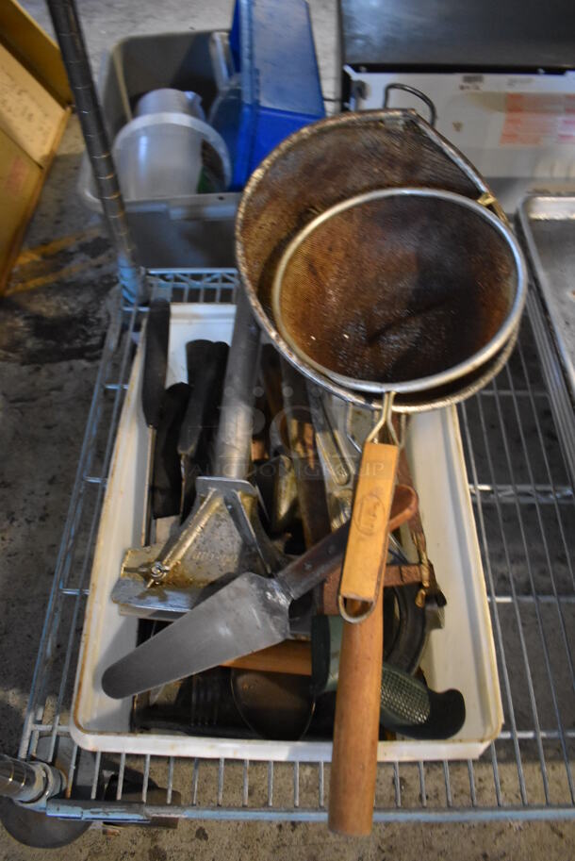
**What's the actual width across the mesh strainer basket at (383, 269) (inches)?**
8 in.

**camera to the white plastic tub at (444, 549) distance pls
[inches]**
29 in.

**Can you tell whether the metal scraper at (226, 623) is broader than 2.9 in?**
Nope.

**More than 10 in wide: is that true of the perforated metal strainer at (400, 291)?**
Nope.

